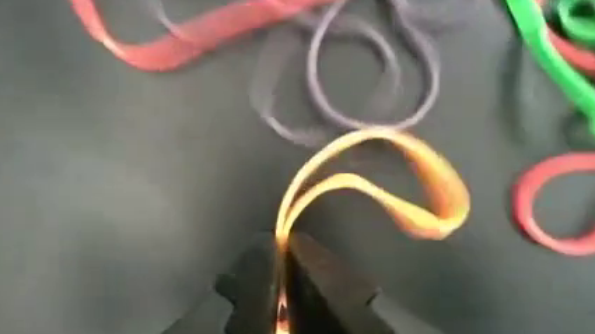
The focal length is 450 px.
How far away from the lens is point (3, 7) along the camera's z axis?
12.1 cm

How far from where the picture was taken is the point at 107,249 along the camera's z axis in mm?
119

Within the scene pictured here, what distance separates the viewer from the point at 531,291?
128 millimetres

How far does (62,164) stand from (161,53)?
42mm

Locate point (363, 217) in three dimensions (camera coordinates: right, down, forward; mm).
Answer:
(17, 14, 125)

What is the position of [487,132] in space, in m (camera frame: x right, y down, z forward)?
(0.051, -0.009, 0.130)

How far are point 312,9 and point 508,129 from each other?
6.3 cm

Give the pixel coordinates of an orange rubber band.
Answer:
(385,182)

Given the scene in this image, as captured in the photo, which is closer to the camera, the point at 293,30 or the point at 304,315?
the point at 304,315

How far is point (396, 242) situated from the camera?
4.95 inches

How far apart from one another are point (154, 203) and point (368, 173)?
0.059 m

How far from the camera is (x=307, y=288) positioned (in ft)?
0.267

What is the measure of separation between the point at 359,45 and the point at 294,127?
0.095 ft

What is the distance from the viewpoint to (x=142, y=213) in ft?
0.396

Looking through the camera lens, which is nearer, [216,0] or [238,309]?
[238,309]

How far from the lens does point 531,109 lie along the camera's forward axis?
0.430 feet

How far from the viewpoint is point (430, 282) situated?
0.126 metres

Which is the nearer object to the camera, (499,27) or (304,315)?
(304,315)
